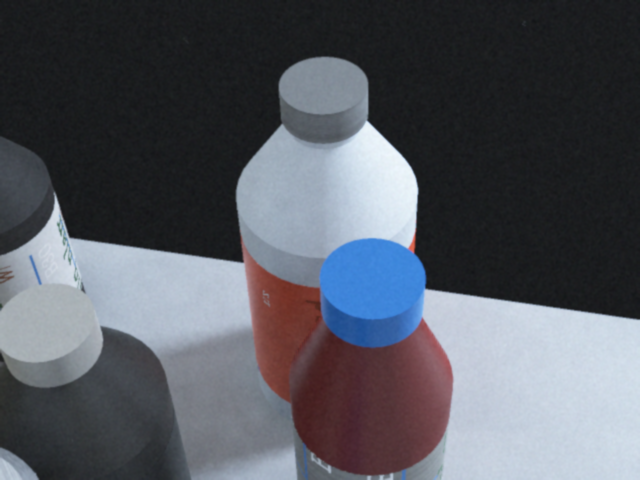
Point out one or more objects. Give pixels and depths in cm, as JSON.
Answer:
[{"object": "bottle", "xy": [371, 372], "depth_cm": 29.8}]

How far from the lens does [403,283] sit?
289 millimetres

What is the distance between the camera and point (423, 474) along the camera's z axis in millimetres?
333

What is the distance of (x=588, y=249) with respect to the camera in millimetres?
955

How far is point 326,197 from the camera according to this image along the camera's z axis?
35.4 cm

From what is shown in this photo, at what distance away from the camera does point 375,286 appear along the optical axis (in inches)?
11.37

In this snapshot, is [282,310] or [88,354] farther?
[282,310]

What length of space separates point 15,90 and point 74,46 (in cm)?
9.3

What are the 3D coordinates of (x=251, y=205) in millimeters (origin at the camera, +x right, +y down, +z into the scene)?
(-25, -12, 370)

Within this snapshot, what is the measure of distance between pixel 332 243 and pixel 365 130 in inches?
1.62

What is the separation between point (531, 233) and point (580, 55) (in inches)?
8.19

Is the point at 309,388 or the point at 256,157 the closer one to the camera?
the point at 309,388

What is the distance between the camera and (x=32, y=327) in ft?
1.011

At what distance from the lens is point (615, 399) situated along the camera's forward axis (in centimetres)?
45.2

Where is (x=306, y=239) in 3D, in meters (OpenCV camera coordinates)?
(-0.005, 0.000, 0.359)

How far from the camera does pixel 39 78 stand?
0.940 meters

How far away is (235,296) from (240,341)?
27mm

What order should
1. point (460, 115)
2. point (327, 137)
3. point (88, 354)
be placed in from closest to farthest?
point (88, 354), point (327, 137), point (460, 115)
